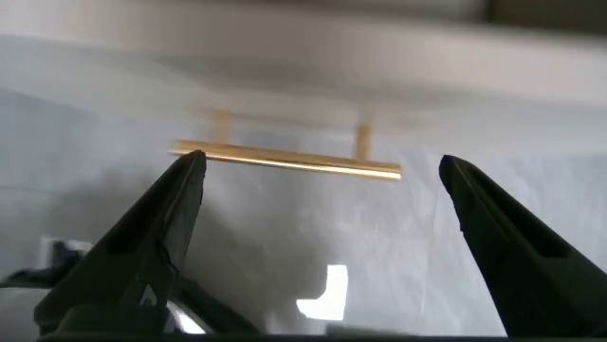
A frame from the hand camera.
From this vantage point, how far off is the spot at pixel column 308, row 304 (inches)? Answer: 11.2
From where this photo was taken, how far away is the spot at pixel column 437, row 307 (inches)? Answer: 11.1
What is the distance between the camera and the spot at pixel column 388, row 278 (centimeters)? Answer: 28.4
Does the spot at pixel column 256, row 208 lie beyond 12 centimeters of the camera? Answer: Yep.
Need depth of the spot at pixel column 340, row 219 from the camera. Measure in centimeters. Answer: 28.6
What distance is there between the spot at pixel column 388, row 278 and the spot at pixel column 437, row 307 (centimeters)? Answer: 5.2
